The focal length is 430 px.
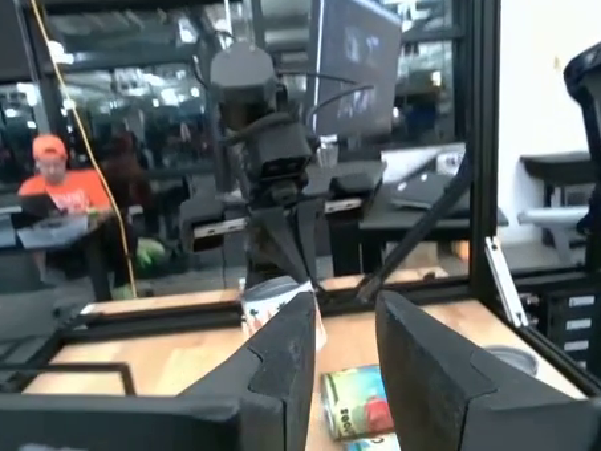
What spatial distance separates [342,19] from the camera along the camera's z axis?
3.386 ft

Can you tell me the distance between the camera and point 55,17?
316.9cm

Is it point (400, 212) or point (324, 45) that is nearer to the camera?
point (324, 45)

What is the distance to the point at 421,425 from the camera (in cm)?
7.4

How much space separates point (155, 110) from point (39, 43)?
93.3 centimetres

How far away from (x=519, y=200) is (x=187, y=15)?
9.082 feet

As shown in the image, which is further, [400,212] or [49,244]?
[49,244]

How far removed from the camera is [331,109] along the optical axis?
105.9cm

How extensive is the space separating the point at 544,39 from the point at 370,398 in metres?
3.030

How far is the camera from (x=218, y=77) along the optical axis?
1.282 feet

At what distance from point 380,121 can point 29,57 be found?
2922 millimetres

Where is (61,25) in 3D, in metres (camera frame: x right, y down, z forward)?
(-1.764, -1.475, 3.182)

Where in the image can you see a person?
(44, 189)

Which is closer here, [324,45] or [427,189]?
[324,45]

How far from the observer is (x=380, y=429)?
43.8 cm

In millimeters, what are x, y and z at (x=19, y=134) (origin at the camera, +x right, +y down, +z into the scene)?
(-2171, -701, 3315)

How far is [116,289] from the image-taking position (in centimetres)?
273.1

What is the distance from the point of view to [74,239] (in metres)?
2.023
